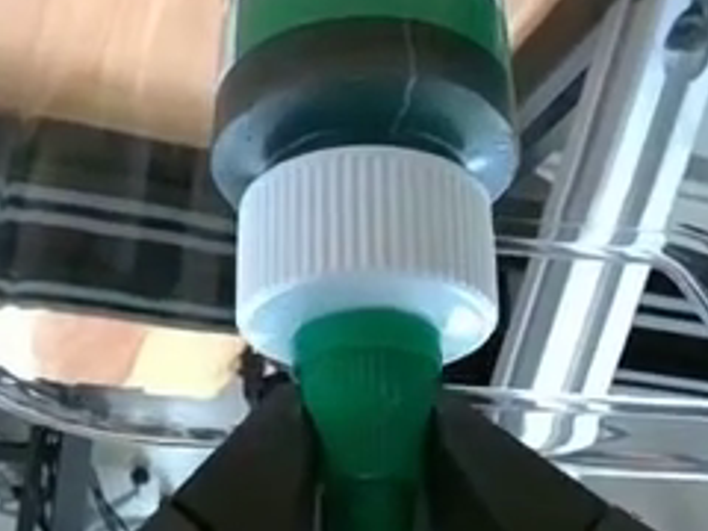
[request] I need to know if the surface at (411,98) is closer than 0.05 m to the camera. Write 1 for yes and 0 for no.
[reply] 0
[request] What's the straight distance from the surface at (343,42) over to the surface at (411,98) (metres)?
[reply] 0.009 m.
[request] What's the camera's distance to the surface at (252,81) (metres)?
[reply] 0.106 m.
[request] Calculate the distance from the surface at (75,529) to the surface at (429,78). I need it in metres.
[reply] 1.471 m.
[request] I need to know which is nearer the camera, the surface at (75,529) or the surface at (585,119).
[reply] The surface at (585,119).
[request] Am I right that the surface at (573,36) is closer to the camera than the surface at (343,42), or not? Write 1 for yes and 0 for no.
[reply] 0
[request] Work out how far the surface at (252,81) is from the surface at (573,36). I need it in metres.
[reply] 0.138 m.
